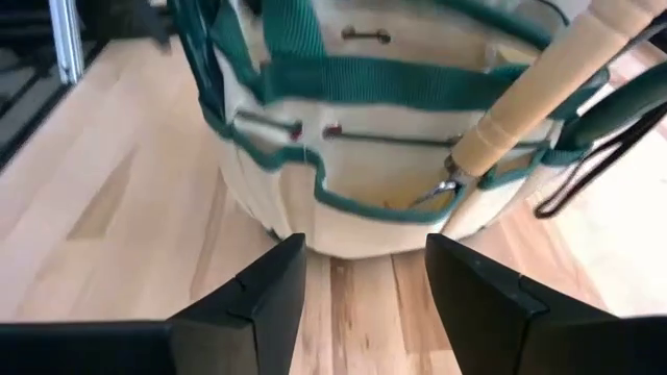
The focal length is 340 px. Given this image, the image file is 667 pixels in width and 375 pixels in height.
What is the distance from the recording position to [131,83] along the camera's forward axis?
415mm

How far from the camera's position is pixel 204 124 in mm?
355

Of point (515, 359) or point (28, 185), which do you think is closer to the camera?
point (515, 359)

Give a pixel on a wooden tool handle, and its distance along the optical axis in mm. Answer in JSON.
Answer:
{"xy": [542, 94], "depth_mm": 113}

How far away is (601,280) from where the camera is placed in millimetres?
225

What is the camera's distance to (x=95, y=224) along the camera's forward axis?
277mm

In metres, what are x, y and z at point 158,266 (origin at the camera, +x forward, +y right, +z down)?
(0.249, -0.135, 0.059)

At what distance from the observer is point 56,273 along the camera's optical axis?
0.249m

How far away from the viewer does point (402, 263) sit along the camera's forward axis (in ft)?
0.791

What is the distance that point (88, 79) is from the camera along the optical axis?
1.397ft

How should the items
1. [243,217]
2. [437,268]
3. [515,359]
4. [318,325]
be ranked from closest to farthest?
[515,359]
[437,268]
[318,325]
[243,217]

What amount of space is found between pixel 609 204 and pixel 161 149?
40.1cm

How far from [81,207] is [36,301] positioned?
83 millimetres

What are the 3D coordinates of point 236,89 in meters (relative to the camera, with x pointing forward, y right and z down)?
(0.143, -0.044, -0.042)

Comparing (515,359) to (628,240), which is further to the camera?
(628,240)

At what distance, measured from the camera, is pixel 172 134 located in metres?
0.346

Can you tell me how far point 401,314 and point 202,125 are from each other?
273 mm

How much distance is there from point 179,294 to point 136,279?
3.8 centimetres
